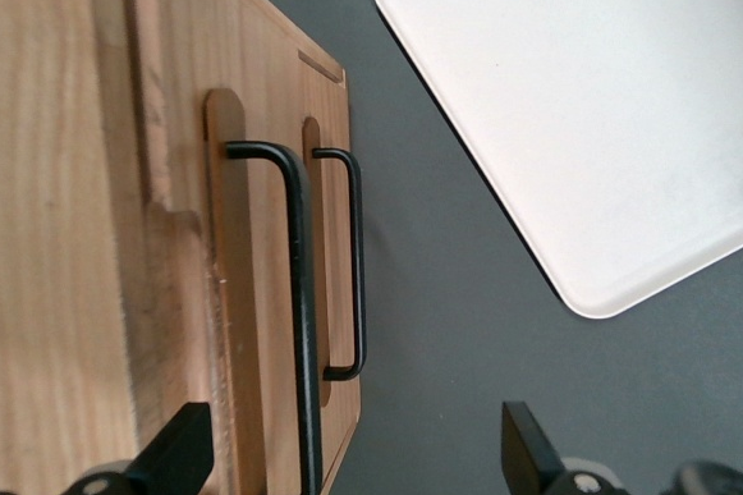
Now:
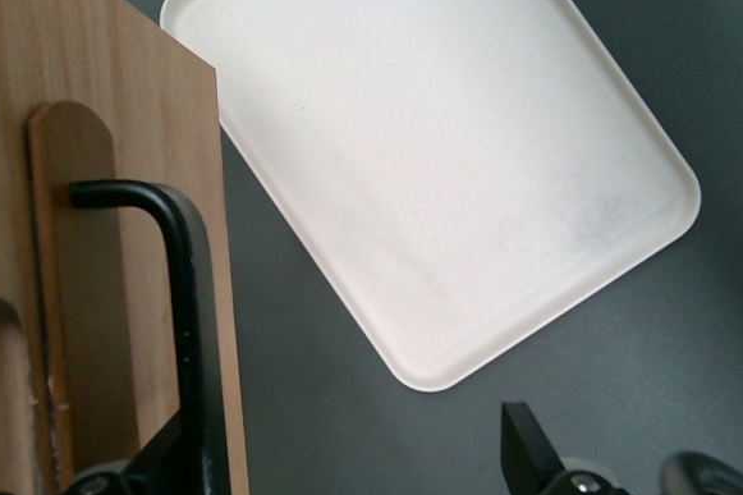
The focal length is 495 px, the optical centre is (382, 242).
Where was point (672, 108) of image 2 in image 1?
out of view
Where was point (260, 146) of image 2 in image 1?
[456, 97]
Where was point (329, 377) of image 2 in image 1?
[502, 303]
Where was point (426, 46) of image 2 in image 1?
[618, 10]
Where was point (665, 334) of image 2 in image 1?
out of view
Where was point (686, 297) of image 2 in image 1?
out of view
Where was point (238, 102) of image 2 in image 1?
[438, 57]
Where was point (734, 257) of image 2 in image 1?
out of view
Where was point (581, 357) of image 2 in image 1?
[733, 296]
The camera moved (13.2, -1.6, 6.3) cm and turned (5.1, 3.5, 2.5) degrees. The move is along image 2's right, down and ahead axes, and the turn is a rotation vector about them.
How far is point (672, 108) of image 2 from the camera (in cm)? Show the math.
Same point in image 1: out of view, so can't triangulate
Depth by eye ≈ 36.5 cm
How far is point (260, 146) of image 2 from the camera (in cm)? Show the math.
Same point in image 1: (456, 97)
Lens distortion: small
With the camera's turn undone = (456, 97) rotated by (-5.1, -3.5, -2.5) degrees = (419, 142)
Disparity in x = 419 − 260 = 159 px
Pixels from centre = 419 − 382 = 37 px
Depth = (focal length × move right − pixels from centre × move ahead) / disparity = (495 × 13.2 − 37 × 6.3) / 159 = (6534 − 233.1) / 159 = 6300.9 / 159 = 39.6 cm
